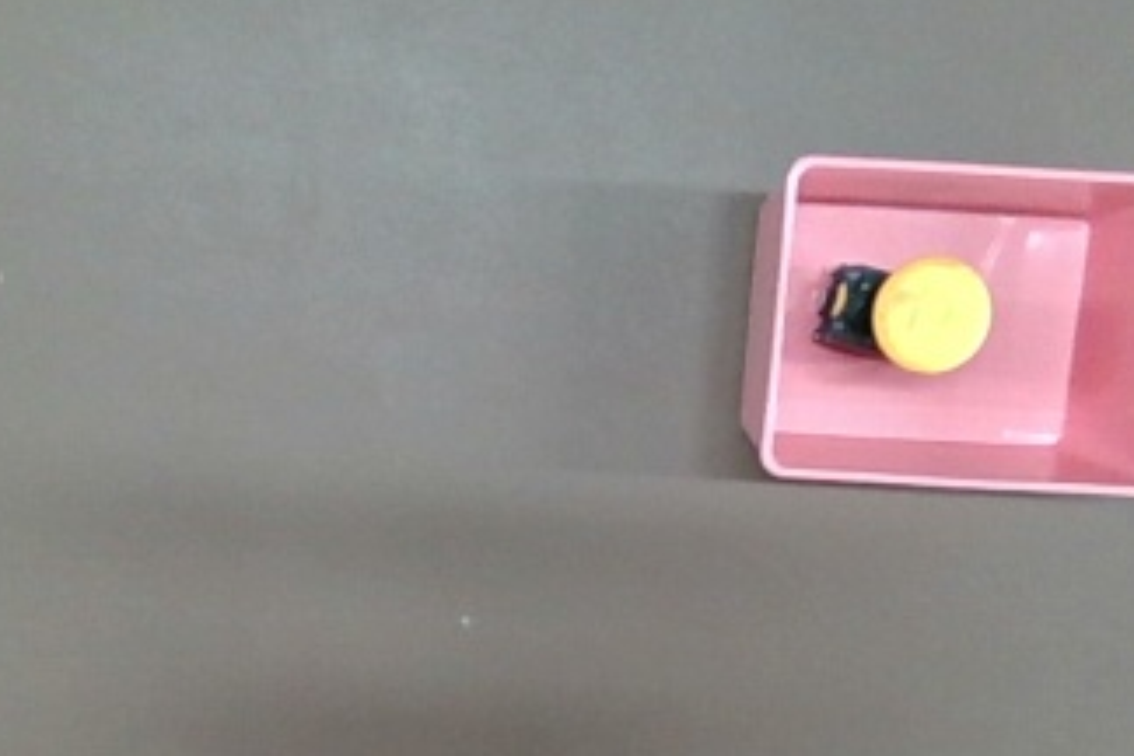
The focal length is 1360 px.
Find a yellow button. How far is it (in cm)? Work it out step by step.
Position in the image: (932, 309)
Endpoints: (873, 315), (992, 315)
Apparent span = 992 - 873 = 119 px
Real span ~ 4.0 cm
Distance = focal length * real span / apparent span = 1360 * 4.0 / 119 = 45.7 cm
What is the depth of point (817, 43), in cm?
51.3
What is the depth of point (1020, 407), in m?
0.53
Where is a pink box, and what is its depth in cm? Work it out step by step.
Position in the image: (1086, 257)
Endpoints: (967, 489), (985, 167)
Apparent span = sqrt((985 - 967)**2 + (489 - 167)**2) = 323 px
Real span ~ 11.3 cm
Distance = focal length * real span / apparent span = 1360 * 11.3 / 323 = 47.6 cm
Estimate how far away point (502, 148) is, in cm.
52.2
